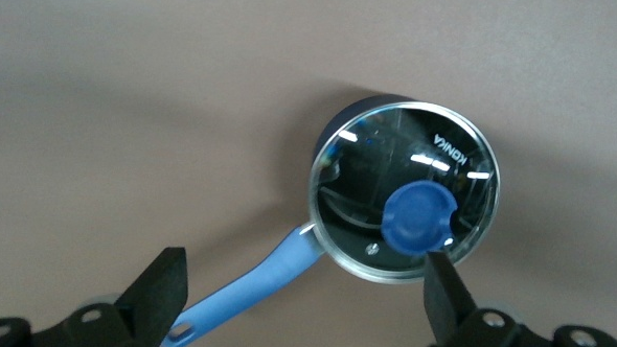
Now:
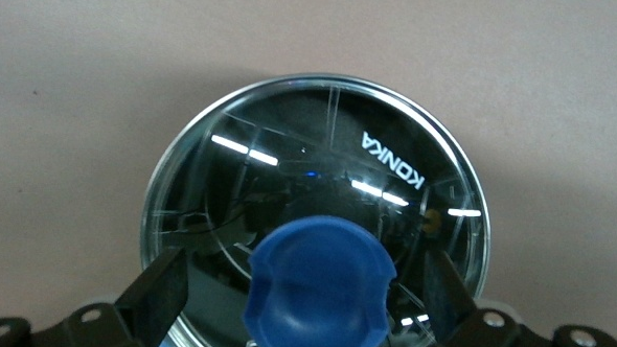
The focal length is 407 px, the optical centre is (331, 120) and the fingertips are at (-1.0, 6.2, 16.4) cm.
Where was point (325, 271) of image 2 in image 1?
[421, 207]
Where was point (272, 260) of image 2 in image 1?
[396, 203]
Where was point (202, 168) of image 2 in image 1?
[341, 157]
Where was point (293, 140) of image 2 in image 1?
[393, 138]
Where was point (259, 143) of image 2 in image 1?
[374, 141]
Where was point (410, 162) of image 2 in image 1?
[460, 150]
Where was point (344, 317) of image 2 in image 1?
[429, 228]
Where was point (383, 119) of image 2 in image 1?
[444, 127]
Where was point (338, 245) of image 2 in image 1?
[428, 194]
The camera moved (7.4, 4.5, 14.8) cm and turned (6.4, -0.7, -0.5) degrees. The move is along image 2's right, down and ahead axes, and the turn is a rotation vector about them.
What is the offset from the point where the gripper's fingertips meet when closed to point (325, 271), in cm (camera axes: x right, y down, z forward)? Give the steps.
In image 1: (421, 207)
Lens distortion: small
With the camera's turn undone = (421, 207) rotated by (-6.4, 0.7, 0.5) degrees = (428, 257)
Parallax in x = 428 - 325 = 103 px
Pixels from centre = 428 - 331 = 97 px
Depth = (focal length × move right - pixels from centre × move ahead) / parallax = (407 × 7.4 - 97 × 14.8) / 103 = (3011.8 - 1435.6) / 103 = 1576.2 / 103 = 15.3 cm
Right of the camera = (x - centre x) × depth / focal length = (325 - 331) × 15.3 / 407 = -0.2 cm
Down from the camera = (y - centre y) × depth / focal length = (271 - 120) × 15.3 / 407 = 5.7 cm
From the fingertips = (right, down, depth) - fingertips = (-0.2, 5.7, 15.3) - (-1.0, 6.2, 16.4) = (0.8, -0.5, -1.1) cm
Is that point where the fingertips would close? yes
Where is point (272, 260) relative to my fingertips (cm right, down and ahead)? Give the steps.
In image 1: (396, 203)
Lens distortion: small
With the camera's turn undone = (396, 203) rotated by (-6.4, 0.7, 0.5) degrees = (402, 253)
Parallax in x = 402 - 272 = 130 px
Pixels from centre = 402 - 331 = 71 px
Depth = (focal length × move right - pixels from centre × move ahead) / parallax = (407 × 7.4 - 71 × 14.8) / 130 = (3011.8 - 1050.8) / 130 = 1961 / 130 = 15.1 cm
Right of the camera = (x - centre x) × depth / focal length = (272 - 331) × 15.1 / 407 = -2.2 cm
Down from the camera = (y - centre y) × depth / focal length = (260 - 120) × 15.1 / 407 = 5.2 cm
From the fingertips = (right, down, depth) - fingertips = (-2.2, 5.2, 15.1) - (-1.0, 6.2, 16.4) = (-1.2, -1.0, -1.3) cm
Is that point where the fingertips would close? maybe
